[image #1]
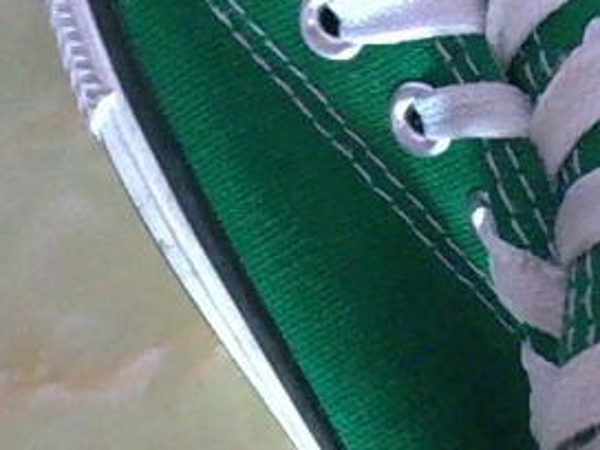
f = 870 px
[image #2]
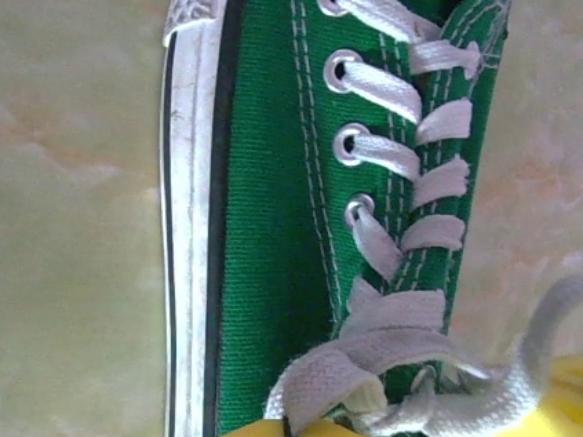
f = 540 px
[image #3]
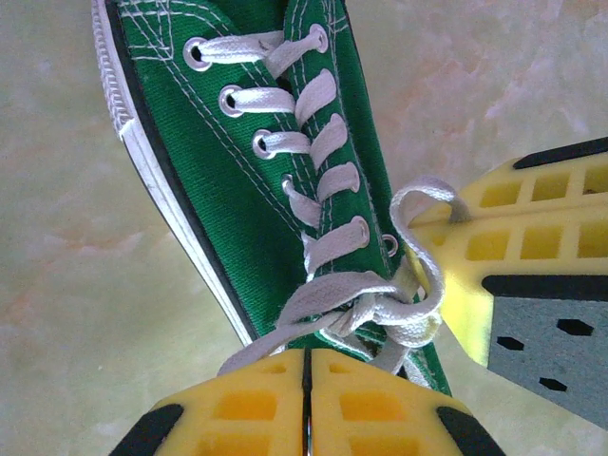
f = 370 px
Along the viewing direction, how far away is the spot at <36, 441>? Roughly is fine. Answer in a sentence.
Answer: It's about 121 millimeters away.
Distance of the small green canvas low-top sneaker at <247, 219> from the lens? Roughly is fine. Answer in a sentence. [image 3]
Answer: I'd estimate 123 millimeters.
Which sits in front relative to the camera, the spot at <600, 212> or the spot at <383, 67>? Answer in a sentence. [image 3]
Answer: The spot at <600, 212> is the nearer one.
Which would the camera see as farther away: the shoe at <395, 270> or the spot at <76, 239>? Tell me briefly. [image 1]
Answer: Farther: the spot at <76, 239>
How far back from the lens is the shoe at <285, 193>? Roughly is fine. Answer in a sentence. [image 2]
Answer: It's roughly 124 millimeters from the lens.
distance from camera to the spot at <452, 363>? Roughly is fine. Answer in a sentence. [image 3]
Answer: It's roughly 188 millimeters from the lens.
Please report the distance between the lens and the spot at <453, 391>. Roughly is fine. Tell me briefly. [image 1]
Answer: Roughly 112 millimeters.
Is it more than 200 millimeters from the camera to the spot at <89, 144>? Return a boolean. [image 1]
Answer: False
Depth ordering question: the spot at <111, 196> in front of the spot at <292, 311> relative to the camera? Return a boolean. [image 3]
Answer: False
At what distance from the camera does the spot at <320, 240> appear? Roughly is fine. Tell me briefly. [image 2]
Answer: Looks like 131 millimeters.
